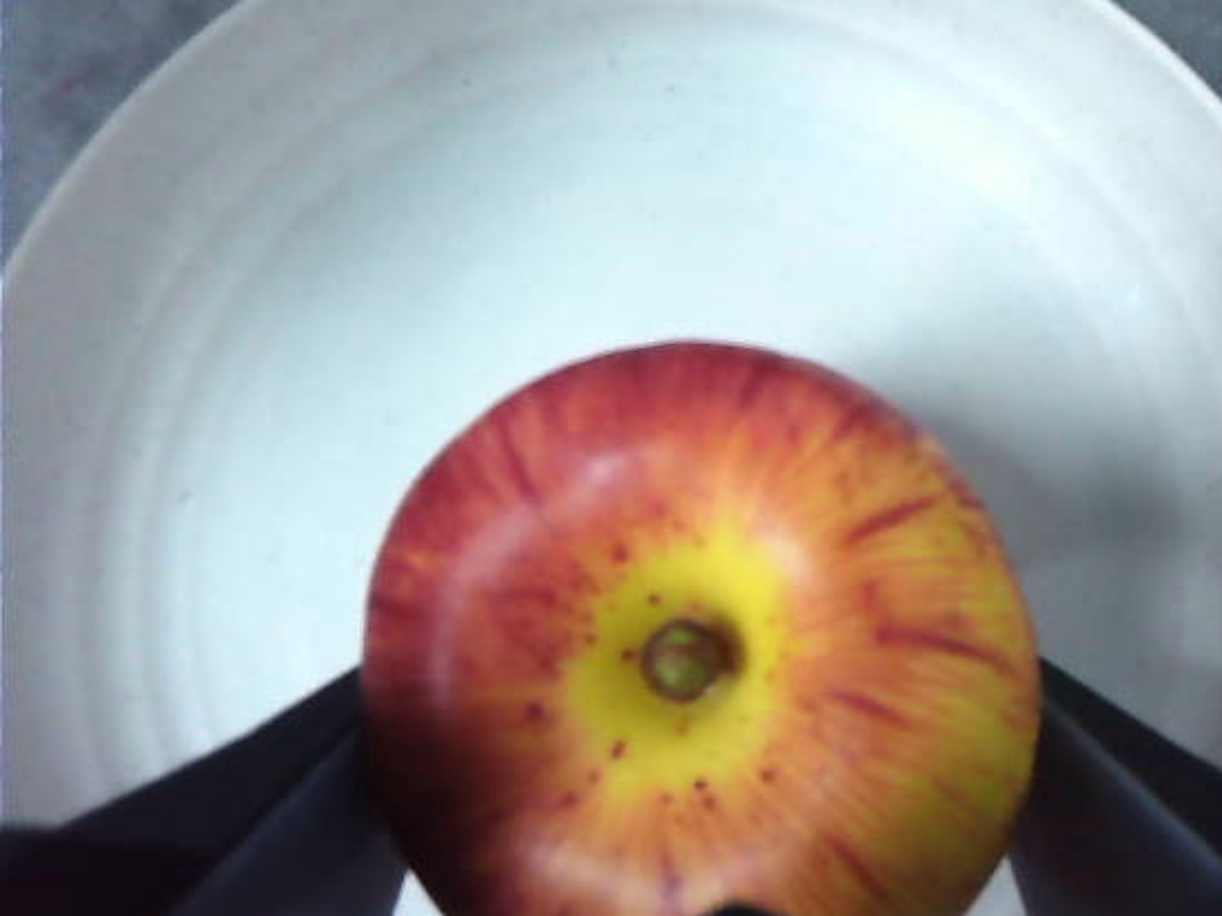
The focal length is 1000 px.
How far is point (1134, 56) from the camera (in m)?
0.14
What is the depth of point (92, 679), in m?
0.15
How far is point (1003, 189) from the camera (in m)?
0.15
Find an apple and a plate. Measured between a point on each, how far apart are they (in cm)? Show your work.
Apple: at (701, 644), depth ≈ 8.6 cm
Plate: at (455, 163), depth ≈ 16.7 cm
Difference across the image ≈ 7.8 cm
Depth difference = 16.7 - 8.6 = 8.1 cm
Total distance = √(difference across the image² + depth difference²) = √(7.8² + 8.1²) = 11.2 cm
